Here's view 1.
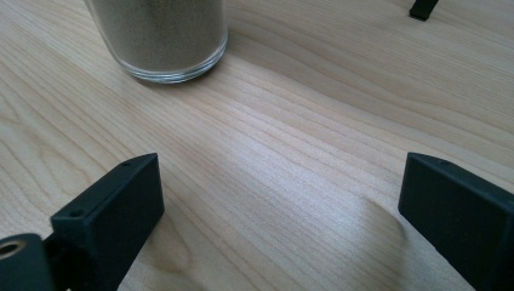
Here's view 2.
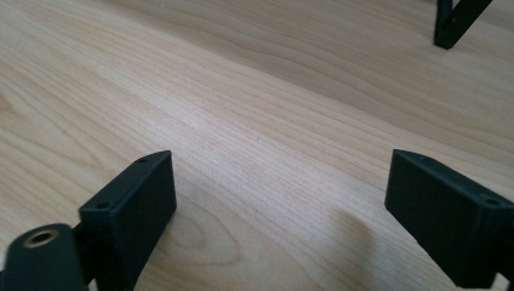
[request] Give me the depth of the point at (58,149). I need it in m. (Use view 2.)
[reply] 0.14 m.
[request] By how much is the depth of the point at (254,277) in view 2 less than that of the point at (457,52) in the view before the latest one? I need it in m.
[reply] 0.09 m.
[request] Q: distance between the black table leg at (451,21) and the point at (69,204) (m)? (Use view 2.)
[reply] 0.32 m.
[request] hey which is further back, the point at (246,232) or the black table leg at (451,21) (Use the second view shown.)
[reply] The black table leg at (451,21).
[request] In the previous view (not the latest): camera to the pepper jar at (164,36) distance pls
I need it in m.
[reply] 0.14 m.
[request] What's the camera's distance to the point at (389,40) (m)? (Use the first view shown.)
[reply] 0.21 m.
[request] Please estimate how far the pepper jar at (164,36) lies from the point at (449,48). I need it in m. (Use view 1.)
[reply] 0.21 m.
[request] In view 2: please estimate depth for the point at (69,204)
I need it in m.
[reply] 0.12 m.
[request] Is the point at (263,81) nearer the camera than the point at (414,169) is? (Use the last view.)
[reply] No.
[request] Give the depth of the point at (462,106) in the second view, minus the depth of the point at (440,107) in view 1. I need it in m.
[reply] 0.04 m.
